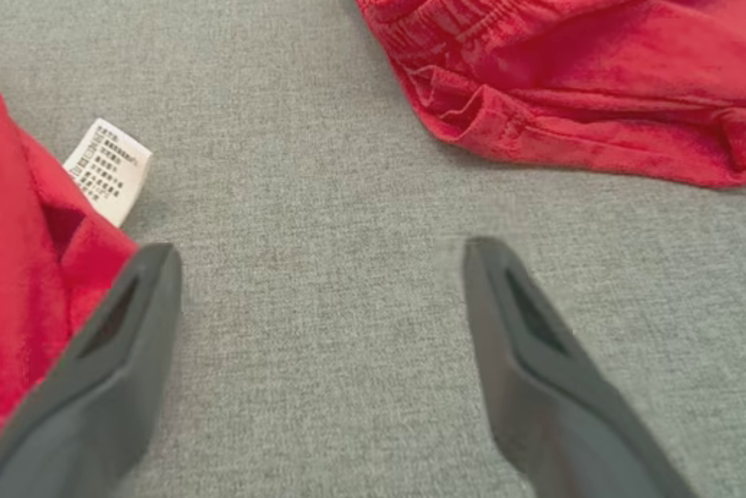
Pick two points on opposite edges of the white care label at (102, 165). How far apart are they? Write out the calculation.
Real span ≈ 2.3 cm
Opposite edges: (77, 147), (139, 192)
Span in the image = √((139 − 77)² + (192 − 147)²) = 77 px
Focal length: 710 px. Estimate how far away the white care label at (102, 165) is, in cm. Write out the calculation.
Distance from the camera = focal length × real span / span in the image = 710 × 2.3 / 77 = 21.2 cm
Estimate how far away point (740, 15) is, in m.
0.227
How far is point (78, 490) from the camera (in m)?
0.071
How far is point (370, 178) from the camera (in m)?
0.224
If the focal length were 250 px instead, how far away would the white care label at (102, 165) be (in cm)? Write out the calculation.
Distance from the camera = focal length × real span / span in the image = 250 × 2.3 / 77 = 7.5 cm
